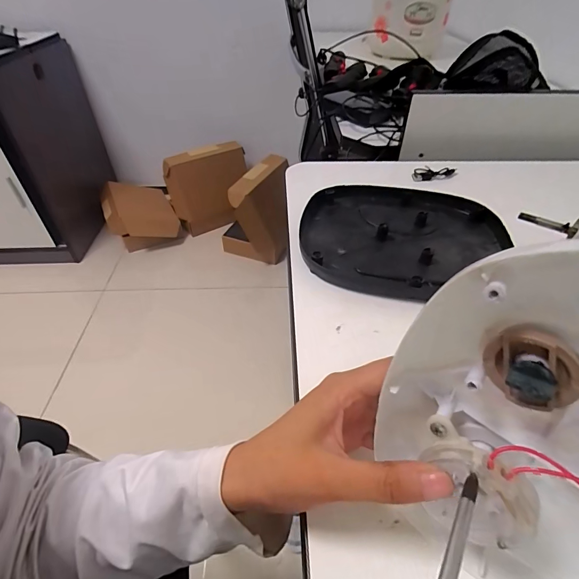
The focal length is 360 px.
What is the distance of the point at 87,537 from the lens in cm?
22.5

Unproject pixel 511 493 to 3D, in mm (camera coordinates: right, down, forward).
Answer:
(93, 86, 150)

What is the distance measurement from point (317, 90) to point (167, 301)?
0.98 metres

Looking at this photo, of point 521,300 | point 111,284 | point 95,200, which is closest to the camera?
point 521,300

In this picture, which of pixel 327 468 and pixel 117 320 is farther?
pixel 117 320

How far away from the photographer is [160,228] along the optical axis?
154.8 centimetres

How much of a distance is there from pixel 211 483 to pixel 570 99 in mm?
730

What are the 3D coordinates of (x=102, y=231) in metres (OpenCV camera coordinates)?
(-0.787, -0.246, 1.501)

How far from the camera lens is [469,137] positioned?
1.995 ft

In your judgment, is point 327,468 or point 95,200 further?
point 95,200

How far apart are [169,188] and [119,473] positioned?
4.825ft

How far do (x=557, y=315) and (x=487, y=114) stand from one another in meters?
0.57

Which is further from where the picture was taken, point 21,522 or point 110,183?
point 110,183

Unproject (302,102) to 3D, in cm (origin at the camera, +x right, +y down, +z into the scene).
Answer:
(4.1, -60.7, 115.8)

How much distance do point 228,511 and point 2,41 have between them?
1578 mm

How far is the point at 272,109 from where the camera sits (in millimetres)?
1373

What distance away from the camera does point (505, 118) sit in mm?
583

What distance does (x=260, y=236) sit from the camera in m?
1.45

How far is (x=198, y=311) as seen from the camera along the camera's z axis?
1463mm

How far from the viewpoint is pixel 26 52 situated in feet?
3.83

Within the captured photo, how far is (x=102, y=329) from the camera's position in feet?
4.77

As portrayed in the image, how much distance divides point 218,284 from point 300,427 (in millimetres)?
1270

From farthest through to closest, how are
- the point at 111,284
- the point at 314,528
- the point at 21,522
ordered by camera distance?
the point at 111,284 → the point at 21,522 → the point at 314,528
